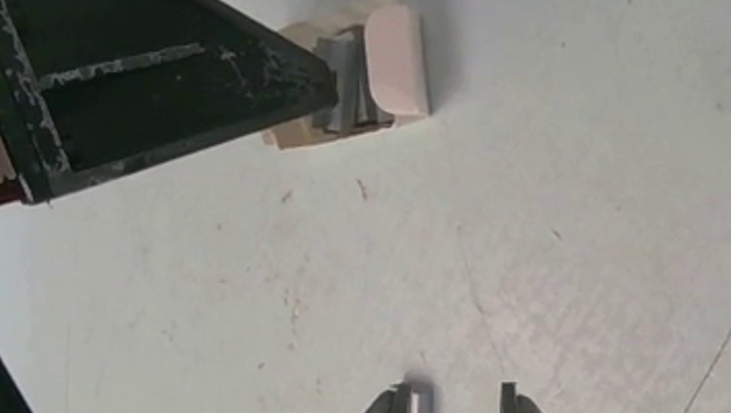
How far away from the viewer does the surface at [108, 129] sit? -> 0.22 m
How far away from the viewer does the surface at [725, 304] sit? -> 0.19 m
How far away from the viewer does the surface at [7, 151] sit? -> 0.20 m
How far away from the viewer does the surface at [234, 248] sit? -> 0.33 m
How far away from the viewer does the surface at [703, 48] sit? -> 0.19 m
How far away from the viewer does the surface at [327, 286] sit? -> 0.29 m
